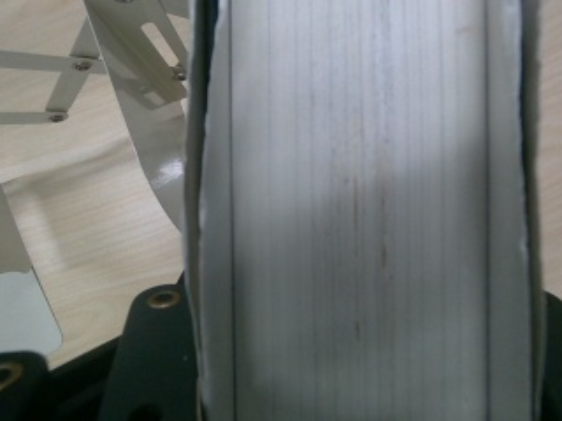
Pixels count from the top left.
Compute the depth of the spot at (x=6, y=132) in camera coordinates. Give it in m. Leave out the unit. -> 0.287
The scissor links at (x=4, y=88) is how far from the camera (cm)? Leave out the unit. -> 28.8
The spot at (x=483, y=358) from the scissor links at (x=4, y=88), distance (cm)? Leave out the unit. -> 35.2
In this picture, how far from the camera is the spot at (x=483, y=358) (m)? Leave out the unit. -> 0.057
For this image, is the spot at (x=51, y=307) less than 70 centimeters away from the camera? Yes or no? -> Yes.
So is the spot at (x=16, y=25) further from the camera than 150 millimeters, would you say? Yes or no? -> Yes.
